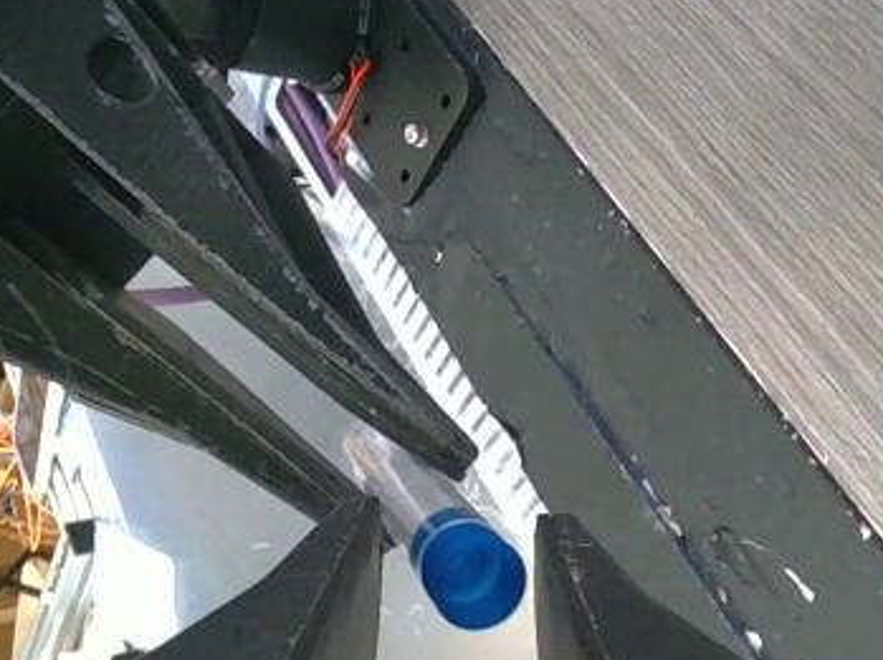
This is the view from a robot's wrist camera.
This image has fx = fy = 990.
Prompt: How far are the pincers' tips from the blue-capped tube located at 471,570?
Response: 2.2 centimeters

